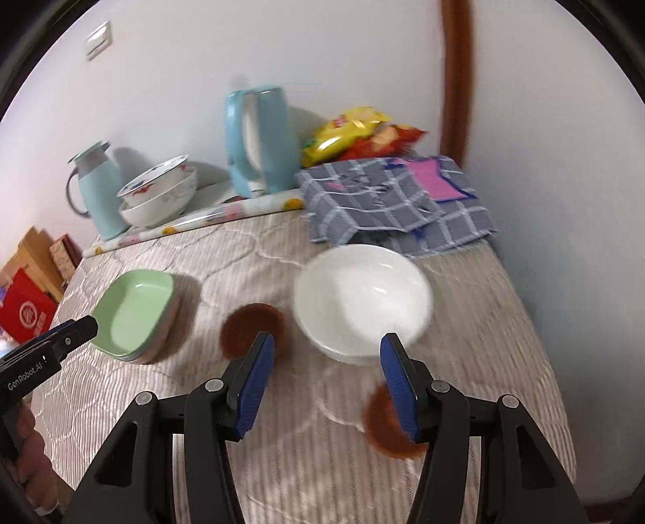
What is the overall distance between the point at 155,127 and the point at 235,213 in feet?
1.144

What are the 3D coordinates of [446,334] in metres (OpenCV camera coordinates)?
(0.128, 0.065, 0.242)

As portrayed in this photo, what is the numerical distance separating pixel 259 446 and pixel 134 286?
0.978ft

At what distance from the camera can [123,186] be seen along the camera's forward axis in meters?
0.428

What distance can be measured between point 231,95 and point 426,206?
1.084 feet

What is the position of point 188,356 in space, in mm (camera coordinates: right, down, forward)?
(-162, 95, 248)

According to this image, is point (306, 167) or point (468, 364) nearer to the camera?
point (468, 364)

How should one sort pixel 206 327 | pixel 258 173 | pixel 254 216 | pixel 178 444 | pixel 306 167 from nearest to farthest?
pixel 178 444 → pixel 206 327 → pixel 258 173 → pixel 254 216 → pixel 306 167

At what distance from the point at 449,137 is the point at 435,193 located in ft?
0.966

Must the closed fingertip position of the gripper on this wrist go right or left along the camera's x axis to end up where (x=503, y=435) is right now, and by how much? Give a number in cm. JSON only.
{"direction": "right", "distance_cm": 4.8}

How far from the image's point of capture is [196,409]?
61 mm

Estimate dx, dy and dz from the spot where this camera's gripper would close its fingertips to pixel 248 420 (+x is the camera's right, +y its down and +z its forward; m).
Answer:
(-0.027, 0.011, -0.061)

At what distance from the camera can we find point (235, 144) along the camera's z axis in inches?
11.99

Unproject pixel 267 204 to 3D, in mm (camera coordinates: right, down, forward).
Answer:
(-98, -115, 391)

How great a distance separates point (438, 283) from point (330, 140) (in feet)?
1.051

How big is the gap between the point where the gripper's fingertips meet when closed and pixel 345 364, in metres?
0.117

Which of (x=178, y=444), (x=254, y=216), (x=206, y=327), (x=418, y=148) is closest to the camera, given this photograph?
(x=178, y=444)

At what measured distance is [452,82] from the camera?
0.375m

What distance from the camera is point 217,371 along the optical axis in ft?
0.767

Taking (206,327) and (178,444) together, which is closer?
(178,444)

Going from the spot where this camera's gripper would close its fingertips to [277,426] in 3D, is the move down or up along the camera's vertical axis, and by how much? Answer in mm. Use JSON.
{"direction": "down", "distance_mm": 103}

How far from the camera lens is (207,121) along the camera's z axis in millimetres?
431

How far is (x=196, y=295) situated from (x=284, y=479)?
0.253 meters

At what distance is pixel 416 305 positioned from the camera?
216 mm

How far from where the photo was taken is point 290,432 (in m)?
0.191

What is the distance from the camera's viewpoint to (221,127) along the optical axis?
44.9cm

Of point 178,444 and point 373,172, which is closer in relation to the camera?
point 178,444
